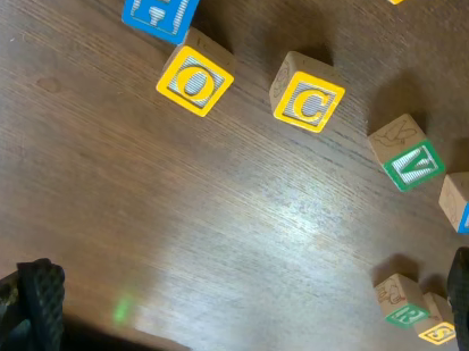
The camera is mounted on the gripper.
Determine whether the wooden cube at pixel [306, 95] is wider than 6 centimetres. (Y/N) N
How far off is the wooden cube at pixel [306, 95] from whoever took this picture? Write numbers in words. Twenty centimetres
